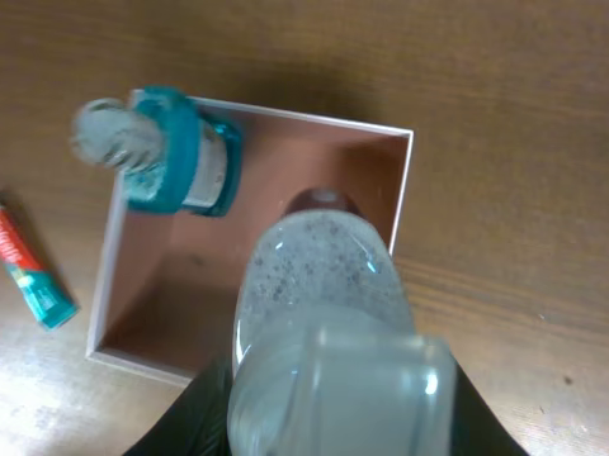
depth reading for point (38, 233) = 396 millimeters.
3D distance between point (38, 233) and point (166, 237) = 136 millimeters.
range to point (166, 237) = 372 millimeters.
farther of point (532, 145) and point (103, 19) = Point (103, 19).
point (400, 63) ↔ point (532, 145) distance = 127 millimeters.
